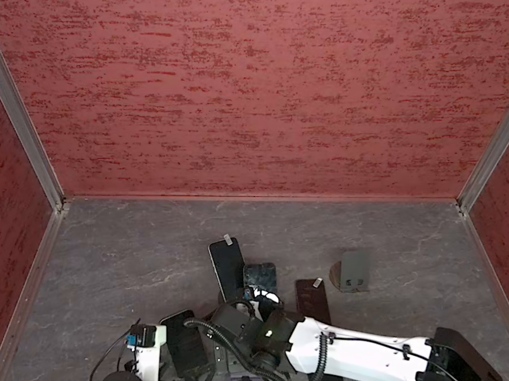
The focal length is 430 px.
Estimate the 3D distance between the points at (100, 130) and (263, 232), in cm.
49.5
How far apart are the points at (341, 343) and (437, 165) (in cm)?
82.0
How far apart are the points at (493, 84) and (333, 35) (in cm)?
40.8
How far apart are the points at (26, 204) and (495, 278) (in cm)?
124.7
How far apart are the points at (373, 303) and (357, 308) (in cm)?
4.0
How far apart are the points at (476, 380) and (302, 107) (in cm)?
72.3
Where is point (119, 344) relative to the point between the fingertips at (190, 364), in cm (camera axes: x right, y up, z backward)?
-18.6, -2.0, -22.4
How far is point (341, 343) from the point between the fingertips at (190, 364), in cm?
29.4
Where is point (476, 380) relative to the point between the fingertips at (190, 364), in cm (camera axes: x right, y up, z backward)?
36.7, 4.7, 22.5
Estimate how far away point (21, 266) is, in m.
1.091
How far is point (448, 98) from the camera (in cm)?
101.5
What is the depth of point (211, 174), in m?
1.197
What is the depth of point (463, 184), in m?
1.231
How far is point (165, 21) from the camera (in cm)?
87.0
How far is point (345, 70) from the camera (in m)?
0.952
